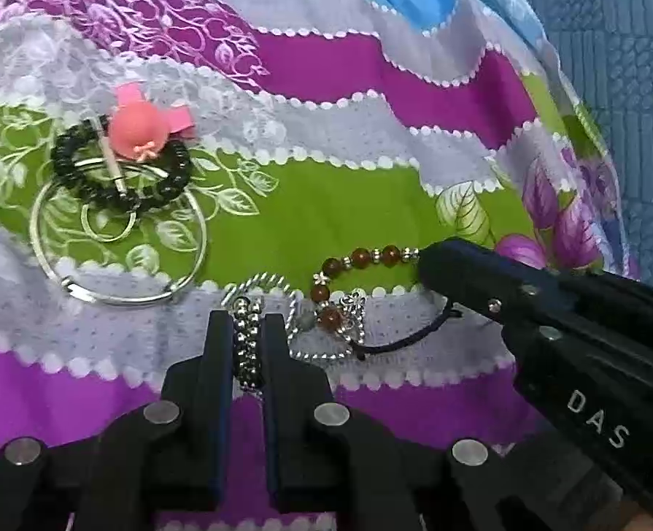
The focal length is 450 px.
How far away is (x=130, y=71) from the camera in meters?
0.184

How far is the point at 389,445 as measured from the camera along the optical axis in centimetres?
7.6

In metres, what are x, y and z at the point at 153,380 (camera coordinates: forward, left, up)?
(0.133, 0.054, -0.038)

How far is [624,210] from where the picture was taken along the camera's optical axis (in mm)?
284

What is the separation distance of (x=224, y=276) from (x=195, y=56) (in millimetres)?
122

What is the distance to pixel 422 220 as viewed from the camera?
22.7cm

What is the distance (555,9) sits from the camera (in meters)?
0.295

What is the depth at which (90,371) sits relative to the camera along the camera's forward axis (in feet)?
0.398

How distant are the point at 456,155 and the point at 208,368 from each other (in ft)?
0.748

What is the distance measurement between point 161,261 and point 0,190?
0.066m

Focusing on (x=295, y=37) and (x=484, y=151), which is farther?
(x=484, y=151)

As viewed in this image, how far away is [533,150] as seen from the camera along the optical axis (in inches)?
10.58

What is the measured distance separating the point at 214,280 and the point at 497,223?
168 millimetres

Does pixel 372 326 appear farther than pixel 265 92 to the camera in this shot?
No

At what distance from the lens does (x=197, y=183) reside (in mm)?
177

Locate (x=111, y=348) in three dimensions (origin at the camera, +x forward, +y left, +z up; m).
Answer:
(0.130, 0.067, -0.028)

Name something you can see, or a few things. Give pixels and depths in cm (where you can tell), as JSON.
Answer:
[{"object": "dark cord", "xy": [408, 342]}, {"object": "pink charm", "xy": [138, 142], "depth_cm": 15.7}, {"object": "silver bangle", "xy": [120, 245]}, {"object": "striped floral cloth", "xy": [327, 69], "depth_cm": 24.7}, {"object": "silver ball-chain necklace", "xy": [254, 302]}]

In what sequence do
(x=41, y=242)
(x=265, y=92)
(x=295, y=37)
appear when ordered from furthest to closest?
1. (x=295, y=37)
2. (x=265, y=92)
3. (x=41, y=242)
